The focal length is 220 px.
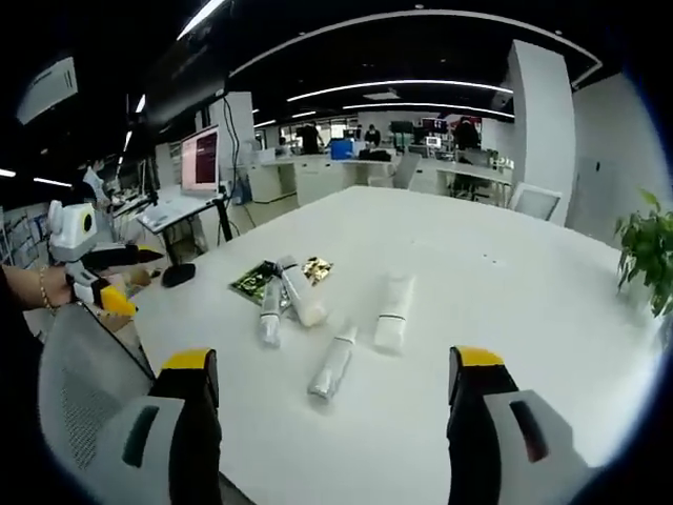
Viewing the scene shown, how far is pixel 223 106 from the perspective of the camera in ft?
11.25

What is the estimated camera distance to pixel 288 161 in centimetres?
312.5

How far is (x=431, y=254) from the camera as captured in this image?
49.8cm

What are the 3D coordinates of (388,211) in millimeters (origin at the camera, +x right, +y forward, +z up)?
(201, 783, 151)

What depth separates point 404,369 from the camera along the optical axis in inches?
9.74

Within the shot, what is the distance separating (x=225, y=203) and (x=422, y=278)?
769 mm

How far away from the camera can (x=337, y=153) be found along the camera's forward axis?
274.7 centimetres

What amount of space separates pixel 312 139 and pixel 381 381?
5024 mm

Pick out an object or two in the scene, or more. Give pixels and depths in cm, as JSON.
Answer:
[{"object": "green packet", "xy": [253, 282], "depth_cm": 43.8}, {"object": "tubes", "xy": [270, 312], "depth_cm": 31.7}, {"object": "gold sachet", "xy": [319, 269], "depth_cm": 45.3}]

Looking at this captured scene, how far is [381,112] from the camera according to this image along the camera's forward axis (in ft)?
16.40

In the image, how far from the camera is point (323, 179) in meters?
2.82

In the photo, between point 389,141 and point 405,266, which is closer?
point 405,266

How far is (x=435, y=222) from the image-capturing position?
67.1 centimetres

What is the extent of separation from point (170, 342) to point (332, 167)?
270.1 centimetres

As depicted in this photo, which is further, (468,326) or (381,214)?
(381,214)

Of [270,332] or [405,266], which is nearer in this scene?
[270,332]

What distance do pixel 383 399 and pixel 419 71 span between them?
17.048ft

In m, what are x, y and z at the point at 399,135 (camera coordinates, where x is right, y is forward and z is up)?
(1.681, 4.932, 3.017)
